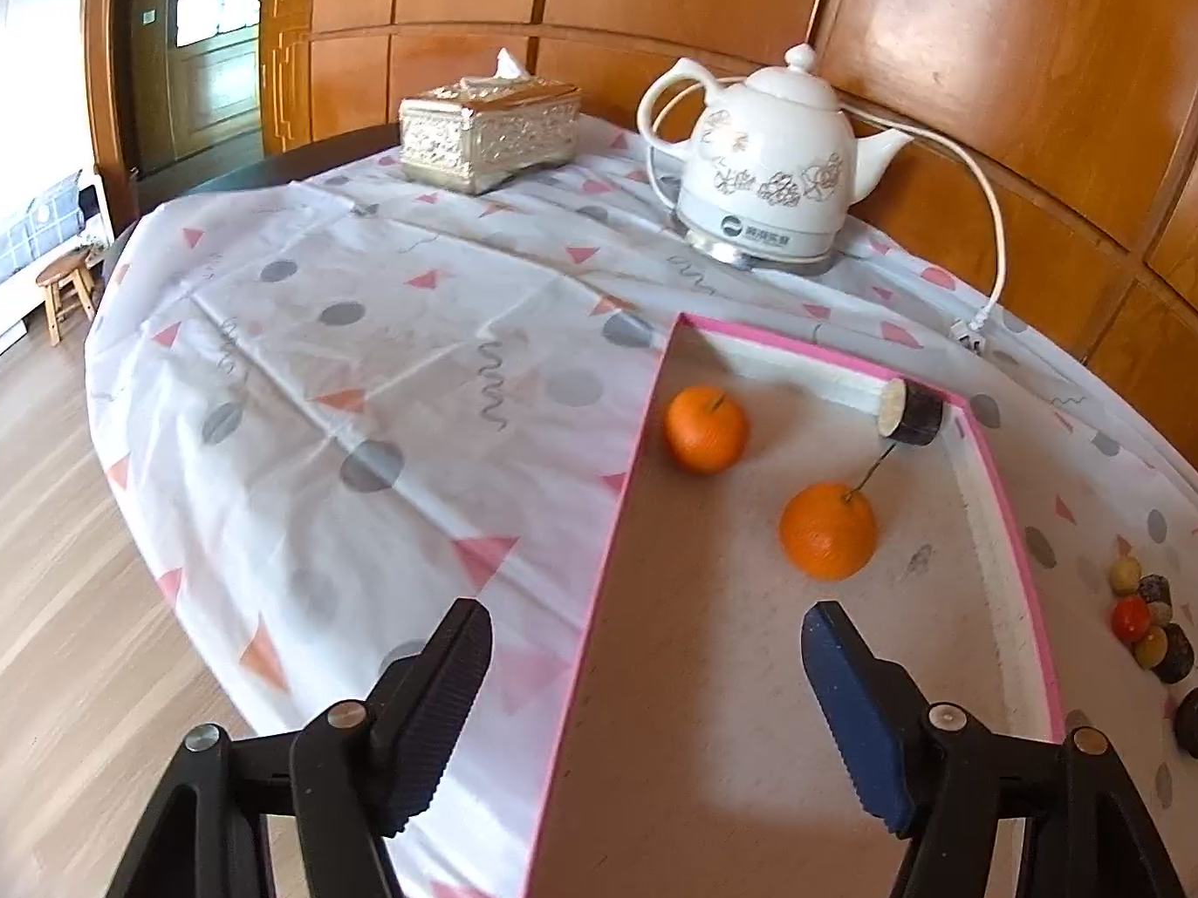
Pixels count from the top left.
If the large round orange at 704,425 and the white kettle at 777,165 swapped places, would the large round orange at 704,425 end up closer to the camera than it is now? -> no
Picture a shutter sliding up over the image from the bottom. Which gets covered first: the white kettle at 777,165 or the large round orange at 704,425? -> the large round orange
